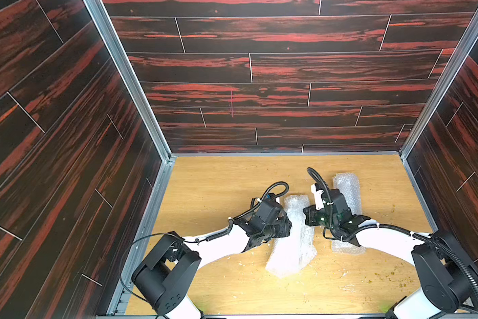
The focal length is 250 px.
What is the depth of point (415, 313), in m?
0.581
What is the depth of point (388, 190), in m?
1.088
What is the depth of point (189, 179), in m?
1.128
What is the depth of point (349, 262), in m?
0.885
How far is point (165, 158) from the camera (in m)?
1.248
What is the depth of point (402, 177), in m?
1.129
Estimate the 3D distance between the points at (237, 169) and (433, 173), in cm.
84.7
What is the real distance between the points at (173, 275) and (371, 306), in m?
0.655
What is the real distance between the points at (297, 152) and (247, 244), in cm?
70.0
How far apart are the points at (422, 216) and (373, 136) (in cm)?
41.4
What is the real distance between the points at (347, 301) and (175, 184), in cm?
82.3
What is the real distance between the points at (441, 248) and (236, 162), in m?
0.904
